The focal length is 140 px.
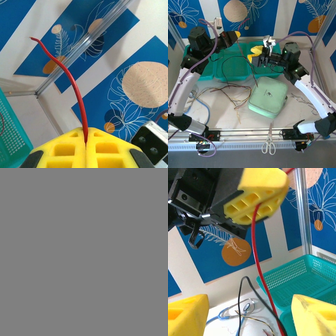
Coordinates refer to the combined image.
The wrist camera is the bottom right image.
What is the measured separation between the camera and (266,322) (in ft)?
1.92

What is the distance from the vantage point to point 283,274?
75.5 centimetres

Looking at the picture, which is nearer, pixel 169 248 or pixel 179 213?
pixel 179 213

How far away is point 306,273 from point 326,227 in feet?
0.89

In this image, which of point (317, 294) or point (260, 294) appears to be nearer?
point (317, 294)

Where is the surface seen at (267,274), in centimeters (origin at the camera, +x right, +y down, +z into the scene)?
(8.2, 11.9, 72.6)

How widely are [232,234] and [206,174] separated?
0.235 ft

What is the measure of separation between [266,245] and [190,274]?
0.43 meters

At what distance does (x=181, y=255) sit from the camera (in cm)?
66.4

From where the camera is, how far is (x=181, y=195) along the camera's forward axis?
0.13 meters

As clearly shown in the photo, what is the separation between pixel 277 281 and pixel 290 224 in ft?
1.08

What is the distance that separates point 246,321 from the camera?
0.61 meters

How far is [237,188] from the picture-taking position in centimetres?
11.1

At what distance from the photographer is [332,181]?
0.56 metres

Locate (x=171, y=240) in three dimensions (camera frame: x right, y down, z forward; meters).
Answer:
(-0.373, -0.055, 0.629)

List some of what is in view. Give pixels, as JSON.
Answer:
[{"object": "hanging red cable", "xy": [259, 269]}, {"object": "black cable", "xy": [239, 296]}]

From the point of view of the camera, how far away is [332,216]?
619mm

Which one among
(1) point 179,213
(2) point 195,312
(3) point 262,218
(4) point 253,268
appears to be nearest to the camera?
(2) point 195,312
